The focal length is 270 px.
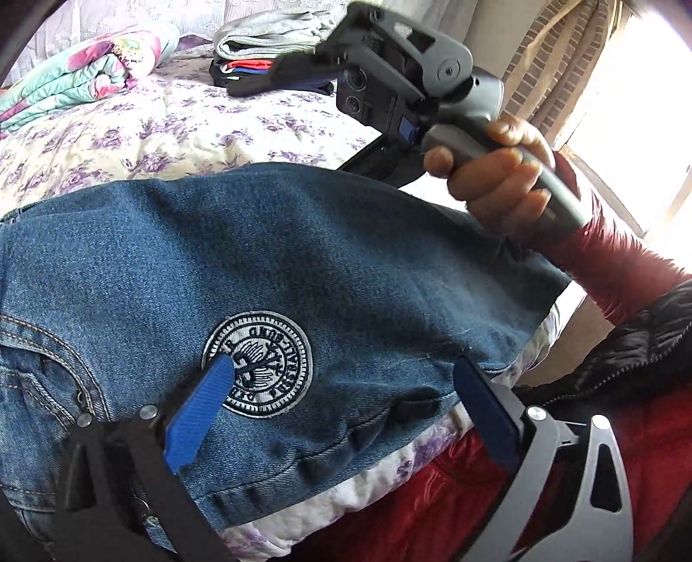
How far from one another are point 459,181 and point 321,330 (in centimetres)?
10.1

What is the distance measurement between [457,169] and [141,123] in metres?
0.338

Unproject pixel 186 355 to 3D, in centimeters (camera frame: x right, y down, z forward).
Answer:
(-6.3, 2.8, 9.1)

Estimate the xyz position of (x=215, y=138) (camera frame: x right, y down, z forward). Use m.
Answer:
(-0.136, -0.155, 0.229)

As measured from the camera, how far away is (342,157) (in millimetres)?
278

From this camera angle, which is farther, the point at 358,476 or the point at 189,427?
the point at 358,476

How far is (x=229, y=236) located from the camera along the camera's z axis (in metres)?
0.111

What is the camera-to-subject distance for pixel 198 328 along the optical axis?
9.8 cm

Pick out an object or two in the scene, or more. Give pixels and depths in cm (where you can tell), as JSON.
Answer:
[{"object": "bed", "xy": [151, 125], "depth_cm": 21.1}, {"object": "rolled flowery blanket", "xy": [87, 78]}, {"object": "round white embroidered badge", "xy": [258, 363], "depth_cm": 10.3}]

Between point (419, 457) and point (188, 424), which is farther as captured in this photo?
point (419, 457)

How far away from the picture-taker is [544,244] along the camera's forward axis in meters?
0.120

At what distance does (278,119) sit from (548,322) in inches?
16.99

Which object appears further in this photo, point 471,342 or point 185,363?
point 471,342

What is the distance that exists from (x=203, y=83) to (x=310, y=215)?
0.469 metres

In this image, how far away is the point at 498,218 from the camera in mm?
125

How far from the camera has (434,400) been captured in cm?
12.0

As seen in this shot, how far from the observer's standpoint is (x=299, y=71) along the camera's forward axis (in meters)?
0.078

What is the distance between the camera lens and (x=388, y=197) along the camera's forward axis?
15.2 cm
